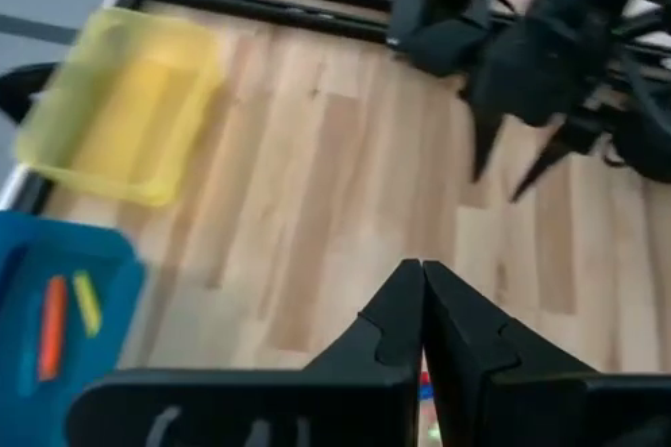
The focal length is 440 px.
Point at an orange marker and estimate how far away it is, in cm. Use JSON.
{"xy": [56, 291], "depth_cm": 39.6}
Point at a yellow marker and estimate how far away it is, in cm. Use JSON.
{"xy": [85, 293], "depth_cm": 39.8}
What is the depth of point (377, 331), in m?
0.068
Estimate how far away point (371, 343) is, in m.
0.064
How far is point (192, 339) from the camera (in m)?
0.400
